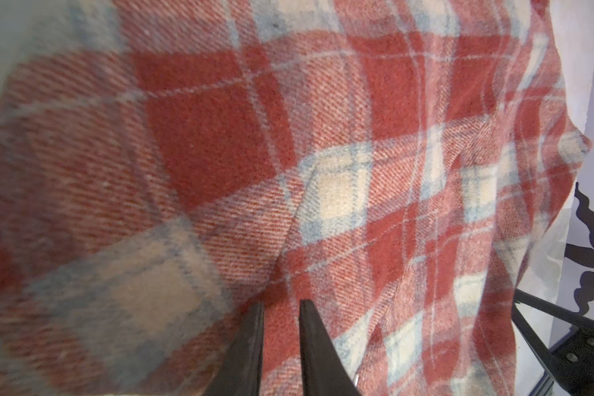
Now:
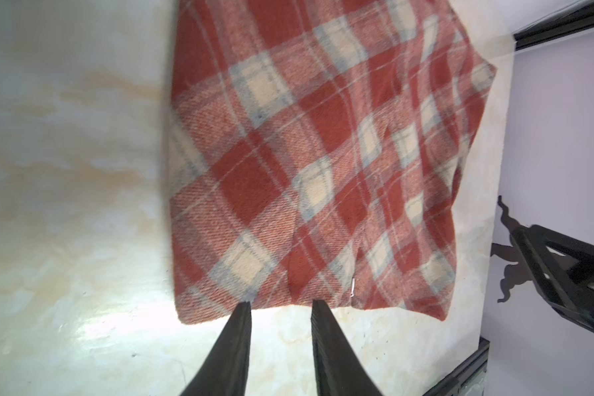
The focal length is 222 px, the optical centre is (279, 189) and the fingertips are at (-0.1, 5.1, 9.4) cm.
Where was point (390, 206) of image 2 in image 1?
[438, 274]
